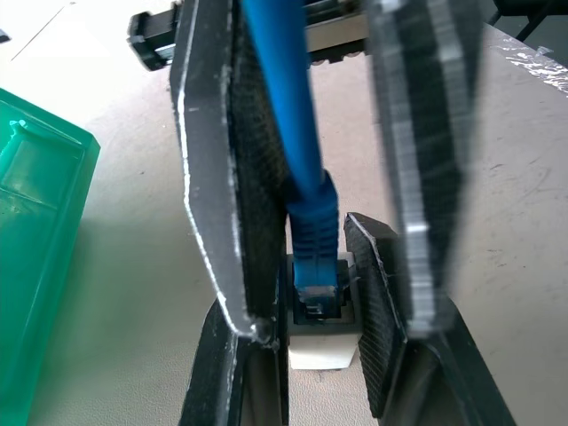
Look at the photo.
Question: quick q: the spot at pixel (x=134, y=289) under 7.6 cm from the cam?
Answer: no

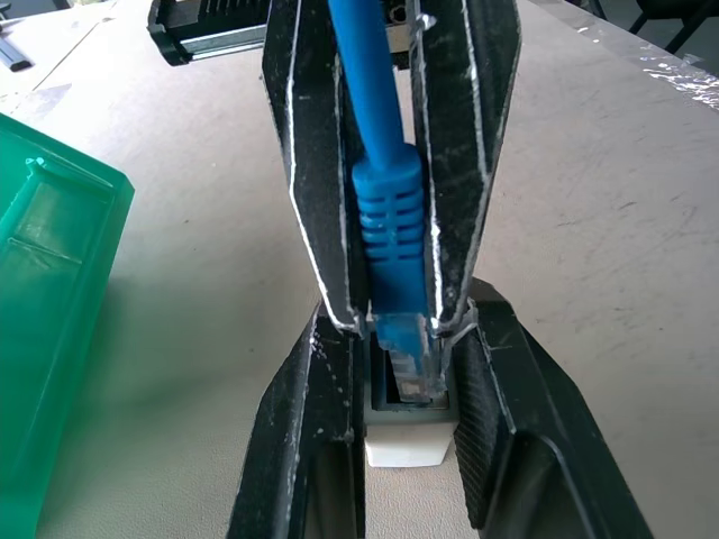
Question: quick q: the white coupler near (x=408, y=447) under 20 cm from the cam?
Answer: yes

